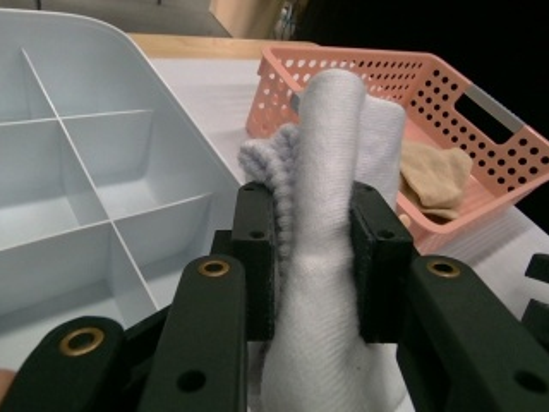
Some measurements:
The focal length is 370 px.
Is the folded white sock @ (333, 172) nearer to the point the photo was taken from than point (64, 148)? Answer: yes
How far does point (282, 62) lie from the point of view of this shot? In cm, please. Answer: 33.6 cm
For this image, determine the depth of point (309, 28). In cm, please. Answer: 149.3 cm
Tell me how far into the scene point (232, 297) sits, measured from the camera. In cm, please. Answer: 6.2 cm
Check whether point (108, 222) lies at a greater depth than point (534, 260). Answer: no
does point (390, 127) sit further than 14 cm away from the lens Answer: no
